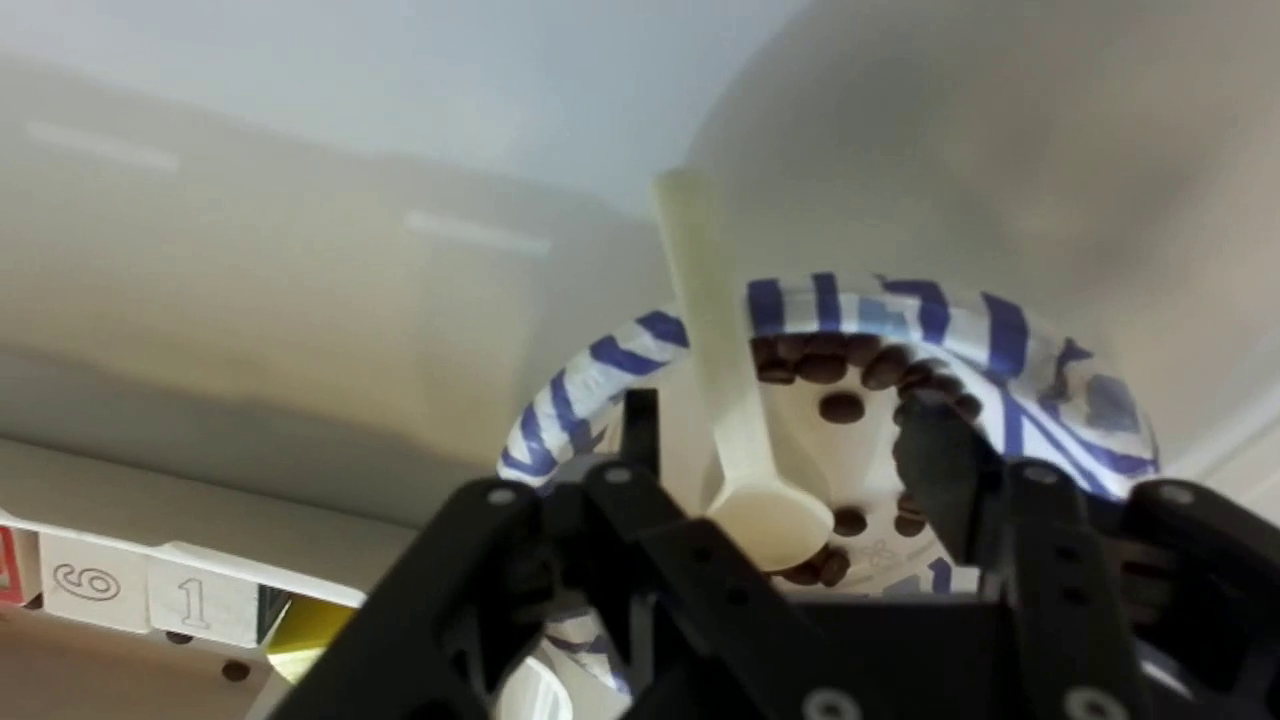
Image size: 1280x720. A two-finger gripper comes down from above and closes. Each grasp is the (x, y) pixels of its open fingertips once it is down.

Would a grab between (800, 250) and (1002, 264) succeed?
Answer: No

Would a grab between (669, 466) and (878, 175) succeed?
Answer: Yes

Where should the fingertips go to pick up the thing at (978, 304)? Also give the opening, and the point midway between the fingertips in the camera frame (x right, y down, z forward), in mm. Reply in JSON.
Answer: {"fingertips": [[692, 465], [961, 192]], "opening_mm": 89, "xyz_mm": [37, -3, 164]}

